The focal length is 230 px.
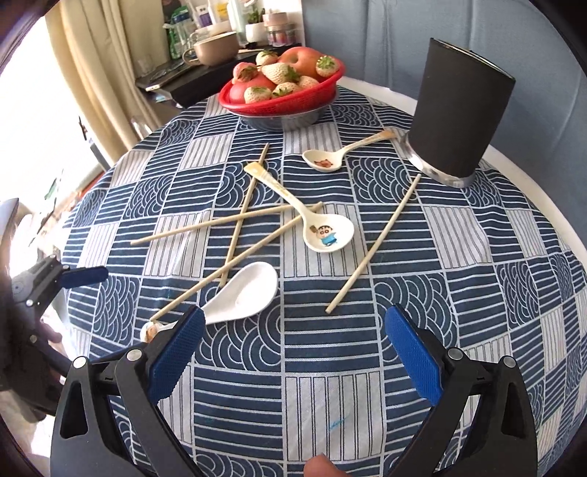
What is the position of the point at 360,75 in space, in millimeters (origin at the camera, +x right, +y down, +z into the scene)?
(149, -371, 381)

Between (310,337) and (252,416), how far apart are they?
0.257 feet

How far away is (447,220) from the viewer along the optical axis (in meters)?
0.199

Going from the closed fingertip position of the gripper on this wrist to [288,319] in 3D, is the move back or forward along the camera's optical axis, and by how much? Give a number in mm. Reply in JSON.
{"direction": "forward", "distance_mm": 39}

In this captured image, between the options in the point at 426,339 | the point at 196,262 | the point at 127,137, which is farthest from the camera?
the point at 127,137

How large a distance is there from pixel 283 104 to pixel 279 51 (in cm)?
34.8

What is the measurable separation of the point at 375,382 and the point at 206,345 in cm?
13.5

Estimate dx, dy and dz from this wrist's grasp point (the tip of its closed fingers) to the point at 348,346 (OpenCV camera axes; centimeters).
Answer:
(4.1, 4.0, 2.4)

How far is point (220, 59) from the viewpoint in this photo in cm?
34.7

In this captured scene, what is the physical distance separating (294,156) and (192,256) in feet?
0.525

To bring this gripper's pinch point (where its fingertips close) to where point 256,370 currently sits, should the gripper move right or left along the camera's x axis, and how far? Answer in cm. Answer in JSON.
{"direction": "left", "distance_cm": 2.8}

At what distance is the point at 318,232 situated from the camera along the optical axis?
0.661ft

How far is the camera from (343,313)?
0.166 m

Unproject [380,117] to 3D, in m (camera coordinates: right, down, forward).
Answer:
(0.140, -0.202, 0.300)

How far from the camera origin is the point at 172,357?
7.3 cm

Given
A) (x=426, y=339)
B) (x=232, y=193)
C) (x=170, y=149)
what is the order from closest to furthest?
(x=426, y=339) → (x=232, y=193) → (x=170, y=149)

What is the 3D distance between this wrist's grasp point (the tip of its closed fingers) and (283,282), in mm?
55

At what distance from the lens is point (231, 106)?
0.773 ft

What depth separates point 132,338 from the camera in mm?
163

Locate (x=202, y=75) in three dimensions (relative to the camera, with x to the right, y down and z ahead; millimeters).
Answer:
(-182, -338, 334)

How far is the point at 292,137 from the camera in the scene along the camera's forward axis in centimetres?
28.2

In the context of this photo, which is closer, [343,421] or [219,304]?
[343,421]

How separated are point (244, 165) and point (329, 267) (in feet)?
0.533

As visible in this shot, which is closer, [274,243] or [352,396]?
[352,396]

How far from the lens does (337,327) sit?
0.527 feet

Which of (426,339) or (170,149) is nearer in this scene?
(426,339)

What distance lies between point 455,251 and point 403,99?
1.117 feet
